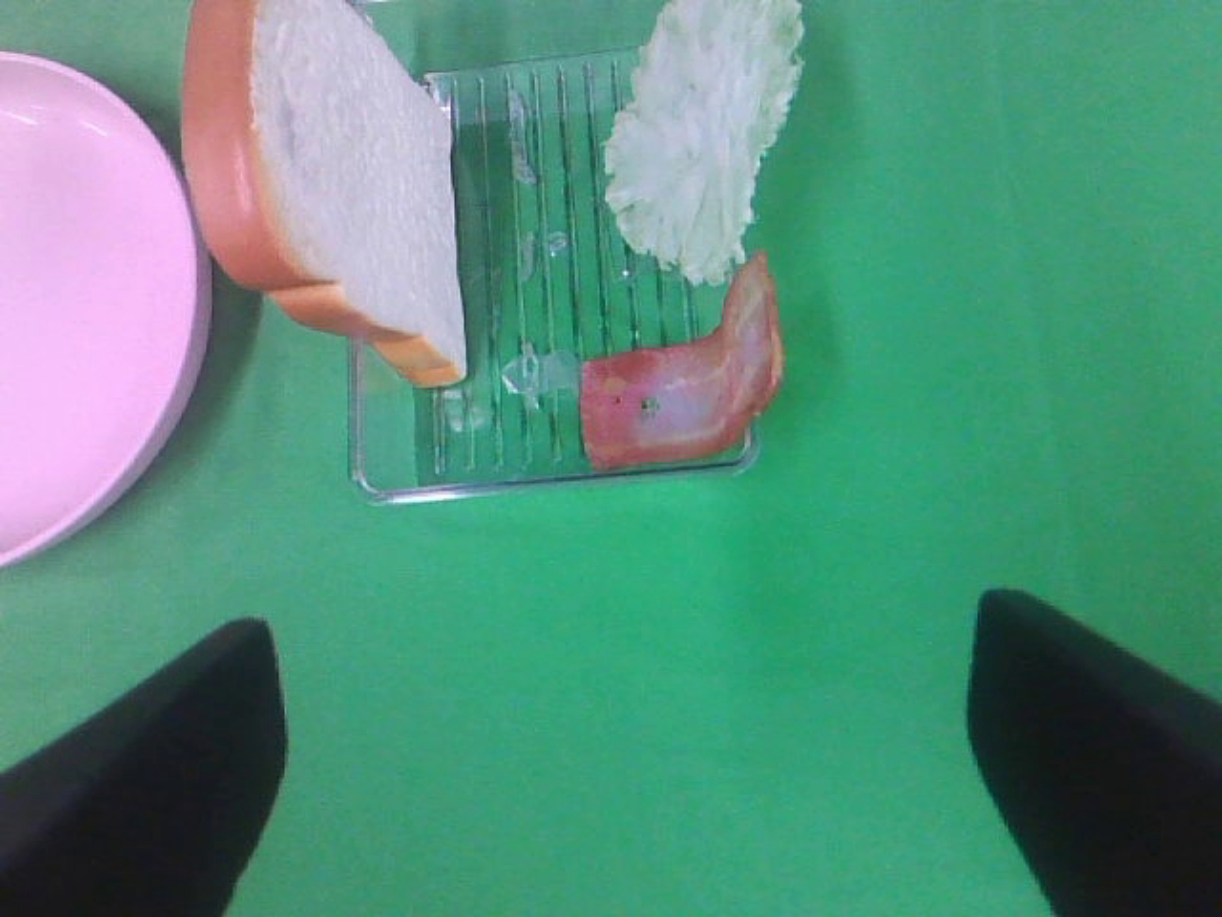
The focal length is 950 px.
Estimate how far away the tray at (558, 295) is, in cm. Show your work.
Physical size ≈ 16.9 cm
Opposite edges: (515, 64), (556, 482)
Apparent size = √((556 - 515)² + (482 - 64)²) = 420 px
Distance from the camera = focal length · physical size / apparent size = 950 · 16.9 / 420 = 38.2 cm
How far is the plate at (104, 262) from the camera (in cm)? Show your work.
Physical size ≈ 15.8 cm
Opposite edges: (105, 88), (105, 509)
Apparent size = 509 - 88 = 421 px
Distance from the camera = focal length · physical size / apparent size = 950 · 15.8 / 421 = 35.7 cm
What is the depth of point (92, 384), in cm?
36.8
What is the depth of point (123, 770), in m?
0.085
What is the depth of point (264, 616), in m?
0.351
